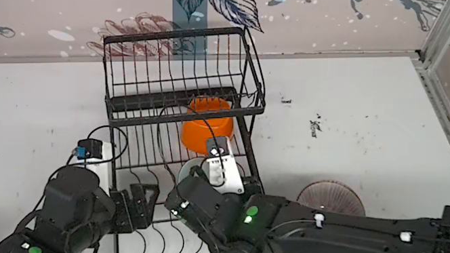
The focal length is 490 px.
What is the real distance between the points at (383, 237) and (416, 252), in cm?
3.7
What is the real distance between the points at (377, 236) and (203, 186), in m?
0.227
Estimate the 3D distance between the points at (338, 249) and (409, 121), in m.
0.694
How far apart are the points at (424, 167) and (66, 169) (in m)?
0.772
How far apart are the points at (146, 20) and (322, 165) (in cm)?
53.2
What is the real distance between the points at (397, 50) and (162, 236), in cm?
79.8
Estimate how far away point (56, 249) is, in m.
0.632
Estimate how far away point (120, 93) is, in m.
1.111
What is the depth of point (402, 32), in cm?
122.4
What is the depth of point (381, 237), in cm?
51.0
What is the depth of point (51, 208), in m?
0.621
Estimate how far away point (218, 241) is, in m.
0.663
